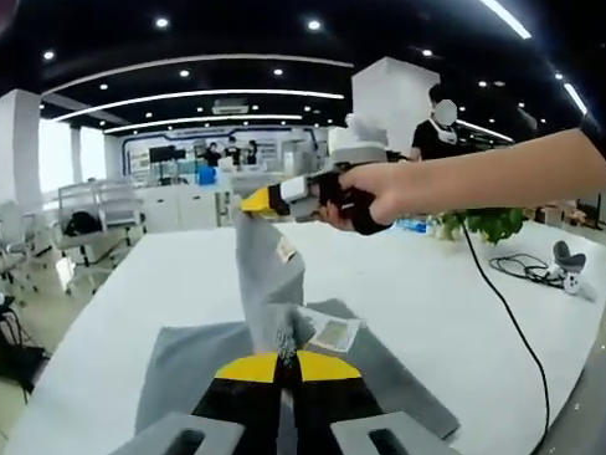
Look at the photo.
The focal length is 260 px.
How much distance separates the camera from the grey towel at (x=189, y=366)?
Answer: 13.1 inches from the camera.
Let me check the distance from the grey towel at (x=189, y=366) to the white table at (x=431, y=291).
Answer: It's about 21.3 inches.
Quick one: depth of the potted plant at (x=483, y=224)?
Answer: 29.1 inches from the camera.
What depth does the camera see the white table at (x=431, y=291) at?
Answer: Around 22.4 inches.
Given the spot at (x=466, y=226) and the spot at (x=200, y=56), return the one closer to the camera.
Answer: The spot at (x=466, y=226) is closer.
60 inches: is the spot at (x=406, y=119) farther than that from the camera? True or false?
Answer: true
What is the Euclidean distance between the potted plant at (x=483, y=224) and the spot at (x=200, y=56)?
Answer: approx 164.5 inches
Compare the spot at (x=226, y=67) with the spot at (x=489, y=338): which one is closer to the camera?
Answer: I'd say the spot at (x=489, y=338).
